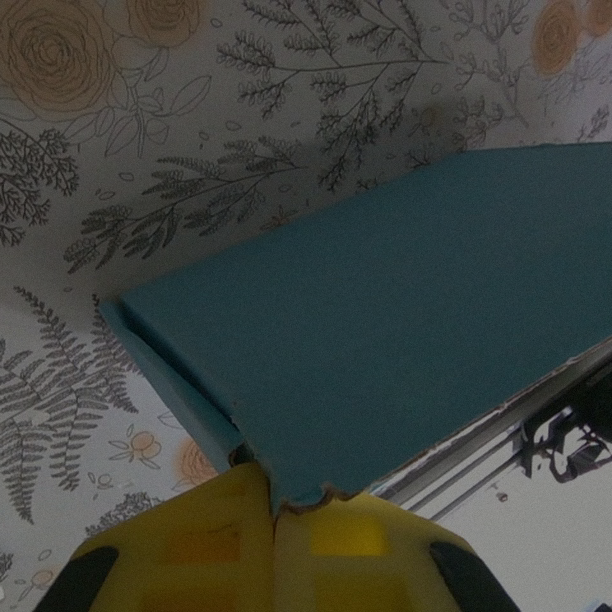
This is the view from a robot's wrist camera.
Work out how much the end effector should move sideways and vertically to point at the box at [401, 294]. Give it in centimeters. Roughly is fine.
Right by 3 centimetres, up by 2 centimetres.

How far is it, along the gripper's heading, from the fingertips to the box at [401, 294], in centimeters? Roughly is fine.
5 centimetres.

